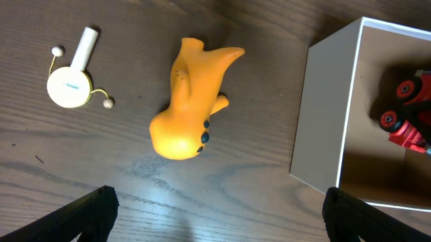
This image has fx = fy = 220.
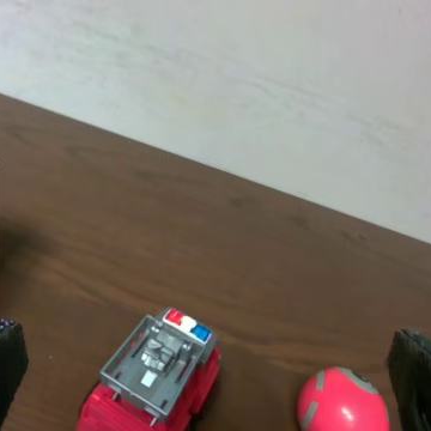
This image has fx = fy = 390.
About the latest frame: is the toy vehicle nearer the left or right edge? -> left
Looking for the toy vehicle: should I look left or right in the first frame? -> right
